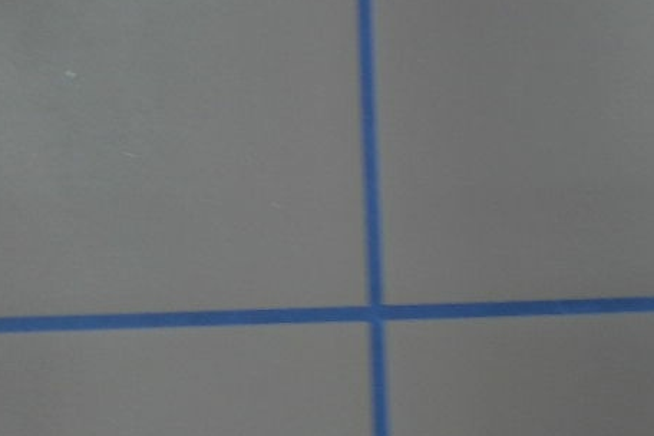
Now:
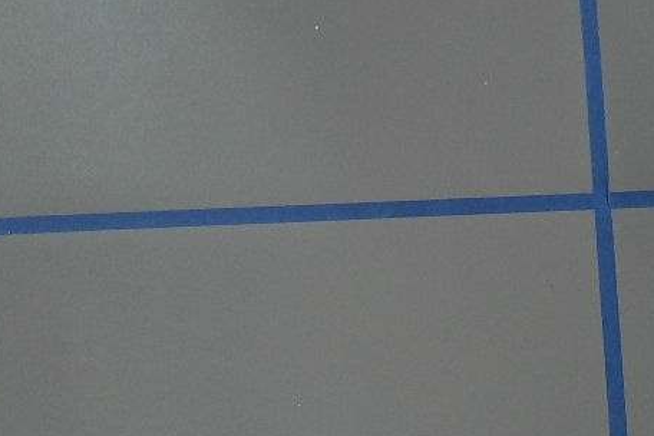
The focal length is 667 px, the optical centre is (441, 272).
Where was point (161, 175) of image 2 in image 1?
out of view
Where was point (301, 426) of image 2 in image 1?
out of view
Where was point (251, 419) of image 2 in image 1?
out of view
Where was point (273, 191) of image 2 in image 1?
out of view
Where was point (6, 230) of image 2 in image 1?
out of view
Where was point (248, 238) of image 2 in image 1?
out of view
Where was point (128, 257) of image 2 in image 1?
out of view
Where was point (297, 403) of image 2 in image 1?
out of view
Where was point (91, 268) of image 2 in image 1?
out of view
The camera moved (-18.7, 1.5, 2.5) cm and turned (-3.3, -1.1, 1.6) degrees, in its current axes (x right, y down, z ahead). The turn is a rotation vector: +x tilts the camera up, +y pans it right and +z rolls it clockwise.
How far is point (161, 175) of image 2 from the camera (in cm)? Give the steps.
Match in image 1: out of view, so can't triangulate
Depth ≈ 37.9 cm
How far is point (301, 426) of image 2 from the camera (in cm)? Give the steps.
Match in image 1: out of view, so can't triangulate
Depth ≈ 36.7 cm
